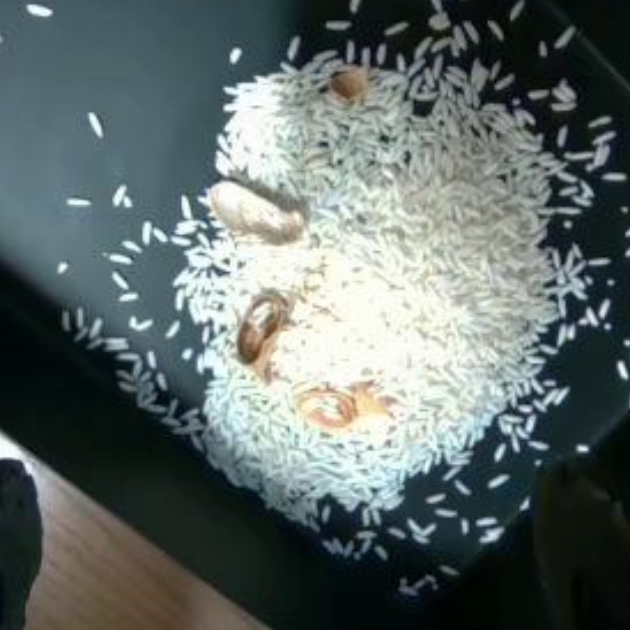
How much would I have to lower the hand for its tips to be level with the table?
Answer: 12.7 cm.
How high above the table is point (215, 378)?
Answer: 0.0 cm.
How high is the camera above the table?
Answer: 21.1 cm.
